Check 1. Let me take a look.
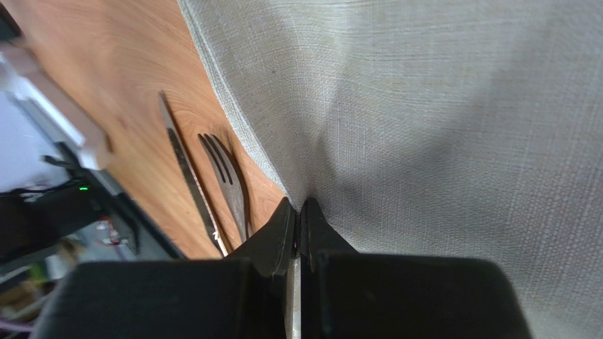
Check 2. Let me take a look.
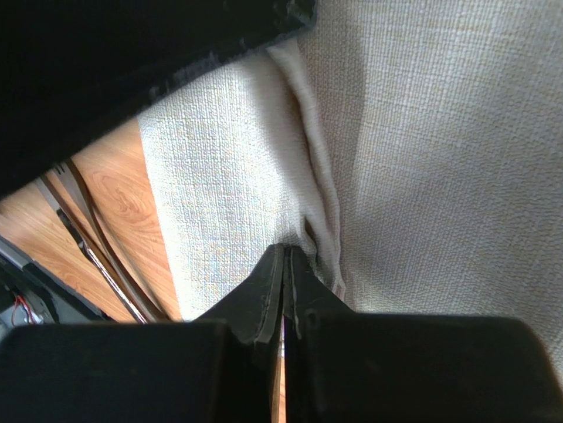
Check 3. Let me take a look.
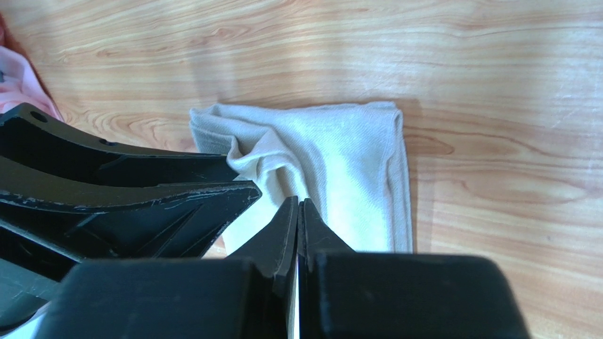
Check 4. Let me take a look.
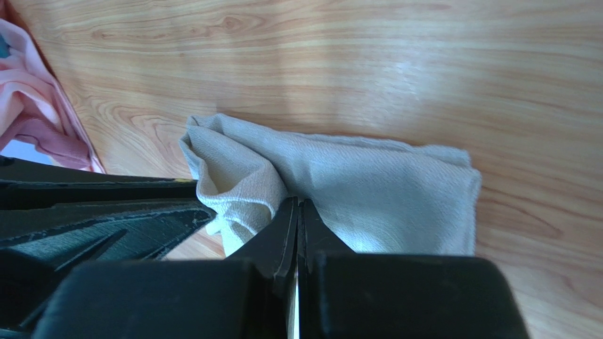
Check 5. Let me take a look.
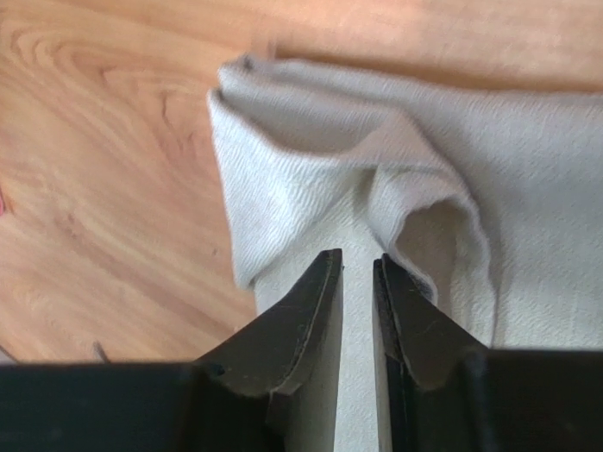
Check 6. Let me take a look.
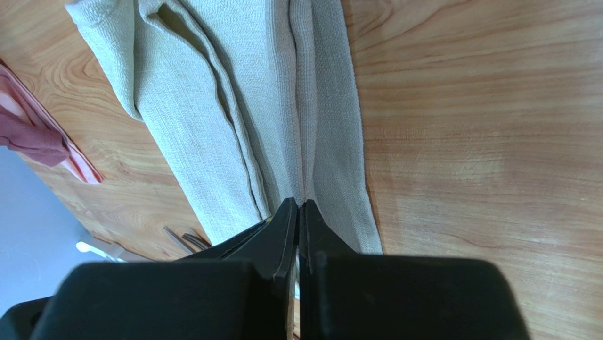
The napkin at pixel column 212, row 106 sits 17.2 cm from the camera.
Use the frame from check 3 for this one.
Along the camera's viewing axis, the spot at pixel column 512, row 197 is 13.7 cm out.
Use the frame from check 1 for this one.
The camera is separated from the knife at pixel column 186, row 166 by 22.0 cm.
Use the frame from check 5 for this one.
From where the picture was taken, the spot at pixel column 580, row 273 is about 13.1 cm away.
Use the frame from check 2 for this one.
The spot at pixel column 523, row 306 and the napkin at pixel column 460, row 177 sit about 4.0 cm from each other.
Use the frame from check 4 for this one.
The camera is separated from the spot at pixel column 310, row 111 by 13.3 cm.
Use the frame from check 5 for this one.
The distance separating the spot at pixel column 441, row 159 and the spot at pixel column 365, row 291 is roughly 5.8 cm.
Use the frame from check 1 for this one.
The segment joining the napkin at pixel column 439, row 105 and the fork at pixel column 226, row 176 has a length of 13.1 cm.
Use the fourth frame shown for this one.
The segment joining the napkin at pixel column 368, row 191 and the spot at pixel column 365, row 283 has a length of 9.0 cm.
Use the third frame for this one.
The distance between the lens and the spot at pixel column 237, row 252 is 8.2 cm.
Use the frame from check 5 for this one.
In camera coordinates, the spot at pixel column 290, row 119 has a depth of 16.4 cm.
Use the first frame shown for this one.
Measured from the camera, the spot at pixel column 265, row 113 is 12.6 cm away.
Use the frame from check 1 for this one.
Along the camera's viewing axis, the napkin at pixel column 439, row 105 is 9.0 cm out.
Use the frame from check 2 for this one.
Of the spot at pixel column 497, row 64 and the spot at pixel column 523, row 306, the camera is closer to the spot at pixel column 497, row 64.
